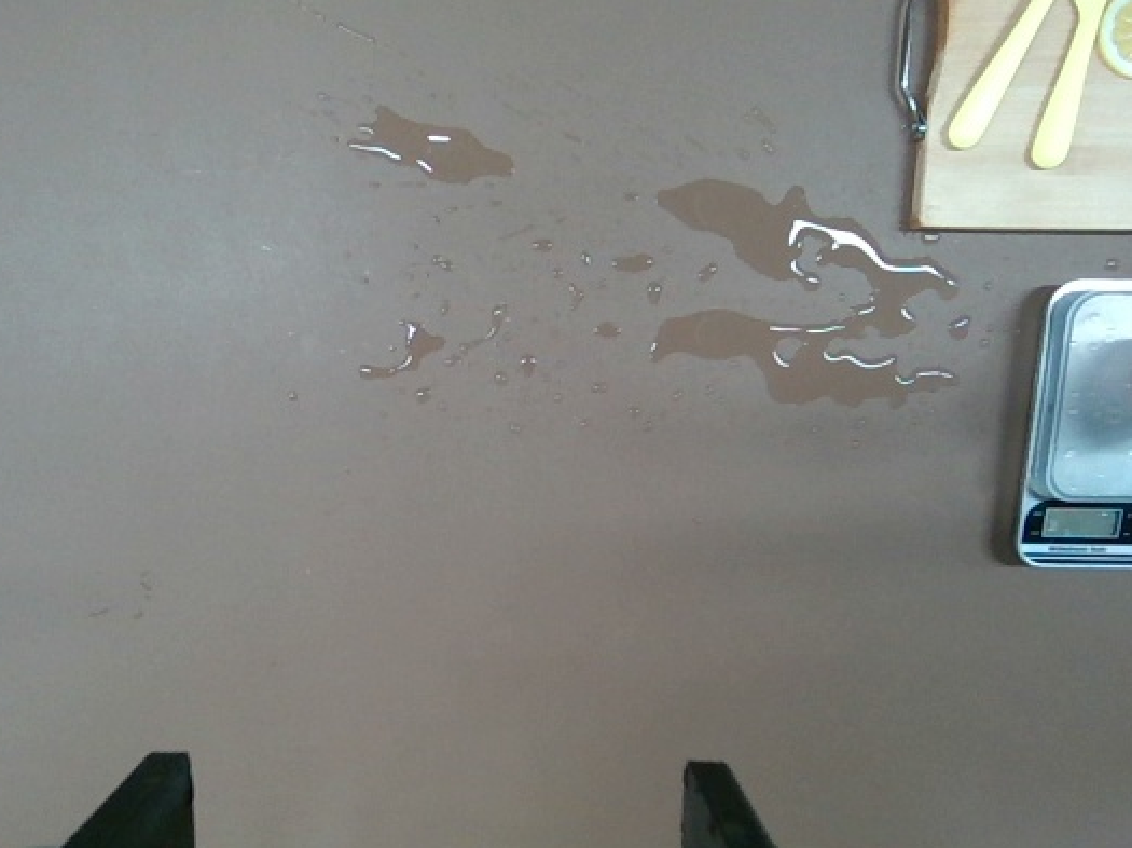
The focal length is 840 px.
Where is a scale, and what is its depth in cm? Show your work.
Pixel: (1100, 449)
Opposite edges: (1096, 281), (1096, 566)
Size in the image = 566 - 281 = 285 px
Actual size ≈ 20.3 cm
Depth = focal length × actual size / size in the image = 840 × 20.3 / 285 = 59.8 cm
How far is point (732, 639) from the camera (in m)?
0.641
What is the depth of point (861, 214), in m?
0.576
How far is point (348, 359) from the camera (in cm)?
60.6
